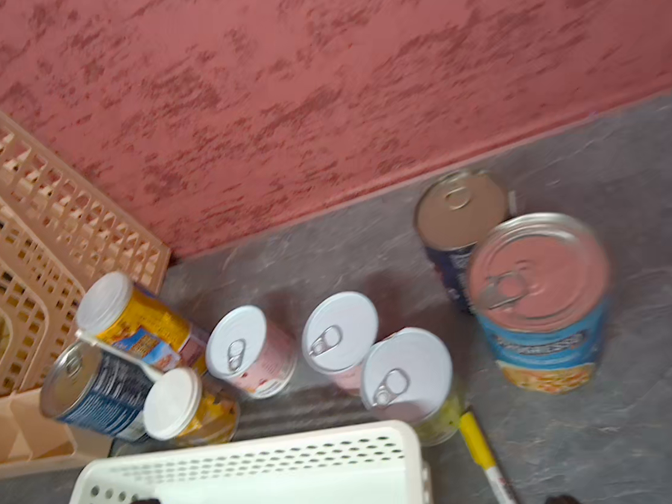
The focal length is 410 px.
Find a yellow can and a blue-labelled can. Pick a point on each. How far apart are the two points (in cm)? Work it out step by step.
Yellow can: at (121, 315), depth ≈ 41.0 cm
Blue-labelled can: at (463, 204), depth ≈ 32.0 cm
Gap across the image ≈ 33.1 cm
Depth gap = 41.0 - 32.0 = 9.0 cm
Straight-line distance = sqrt(gap across the image^2 + depth gap^2) = sqrt(33.1^2 + 9.0^2) = 34.3 cm
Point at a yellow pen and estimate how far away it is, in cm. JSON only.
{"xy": [471, 430], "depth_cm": 32.9}
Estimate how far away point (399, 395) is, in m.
0.317
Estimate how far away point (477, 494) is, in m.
0.314
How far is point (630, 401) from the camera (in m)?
0.299
